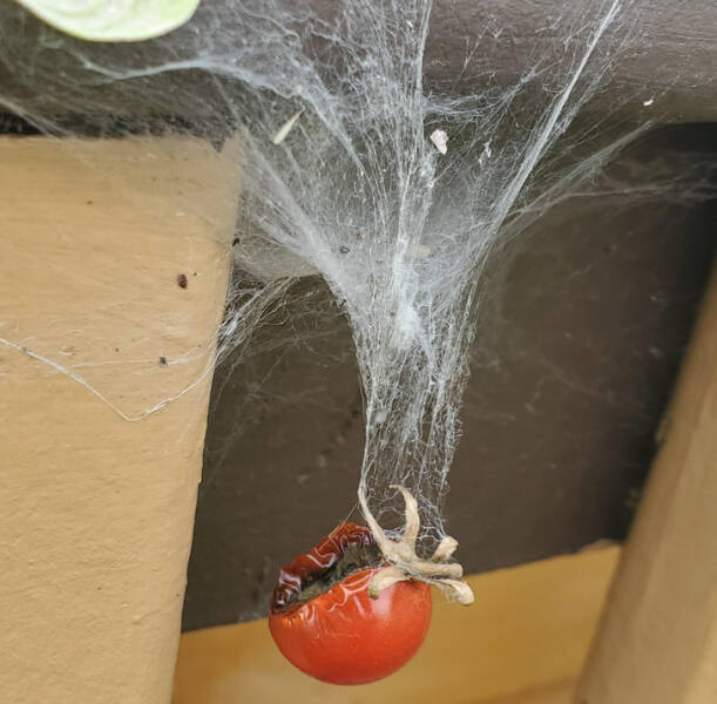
How wide does the rotting tomato @ (346,611) measure in centimeters? Leave out the unit.
Answer:
2.4
depth from camera for the rotting tomato @ (346,611)
[centimeters] Leave out the unit.
Answer:
17.7
